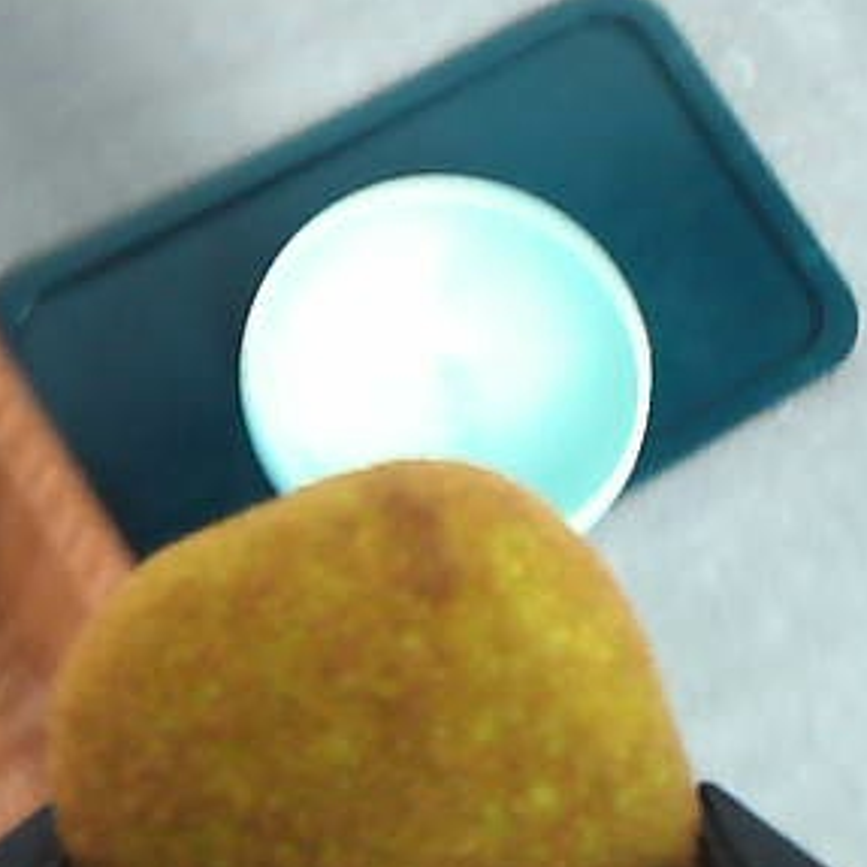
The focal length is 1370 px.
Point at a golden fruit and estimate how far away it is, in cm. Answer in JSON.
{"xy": [391, 832], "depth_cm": 9.6}
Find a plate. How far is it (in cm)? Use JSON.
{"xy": [735, 228], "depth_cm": 48.7}
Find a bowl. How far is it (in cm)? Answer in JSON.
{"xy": [439, 348], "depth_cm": 45.4}
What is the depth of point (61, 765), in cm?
10.8
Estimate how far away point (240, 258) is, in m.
0.467
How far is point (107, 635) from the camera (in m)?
0.109
